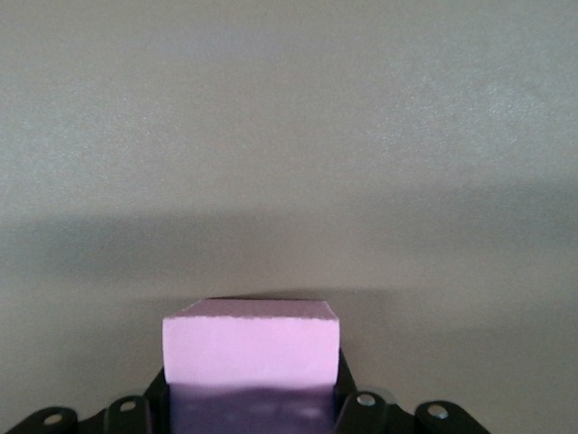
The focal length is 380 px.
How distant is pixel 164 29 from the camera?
17.4cm

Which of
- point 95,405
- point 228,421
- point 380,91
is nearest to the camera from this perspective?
point 228,421

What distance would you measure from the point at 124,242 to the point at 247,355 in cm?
9.8

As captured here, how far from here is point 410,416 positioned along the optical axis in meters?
0.112

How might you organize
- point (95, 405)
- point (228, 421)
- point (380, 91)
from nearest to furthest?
point (228, 421) → point (380, 91) → point (95, 405)

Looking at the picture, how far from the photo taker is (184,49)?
17.5 cm

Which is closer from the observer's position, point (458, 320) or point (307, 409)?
point (307, 409)

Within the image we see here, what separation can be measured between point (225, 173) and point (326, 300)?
0.077 meters

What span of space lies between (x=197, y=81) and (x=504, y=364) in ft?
0.644

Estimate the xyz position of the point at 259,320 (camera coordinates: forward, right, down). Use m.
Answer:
(0.122, -0.009, 0.033)

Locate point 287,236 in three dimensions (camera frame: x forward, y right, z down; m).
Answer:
(0.181, -0.001, 0.009)

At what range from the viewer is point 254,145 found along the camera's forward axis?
0.582ft

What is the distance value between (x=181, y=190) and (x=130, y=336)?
0.078m

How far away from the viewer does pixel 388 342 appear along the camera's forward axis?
183mm

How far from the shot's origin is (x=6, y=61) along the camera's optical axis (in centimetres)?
17.9

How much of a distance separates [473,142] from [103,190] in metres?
0.174

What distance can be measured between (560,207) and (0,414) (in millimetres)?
297

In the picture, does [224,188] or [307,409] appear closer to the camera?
[307,409]

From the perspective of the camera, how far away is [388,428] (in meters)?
0.105

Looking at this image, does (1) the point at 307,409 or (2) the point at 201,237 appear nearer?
(1) the point at 307,409

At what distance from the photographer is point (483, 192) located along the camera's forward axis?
175mm

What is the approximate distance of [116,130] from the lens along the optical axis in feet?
0.590

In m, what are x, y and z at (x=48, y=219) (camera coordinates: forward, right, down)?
(0.186, -0.118, 0.001)
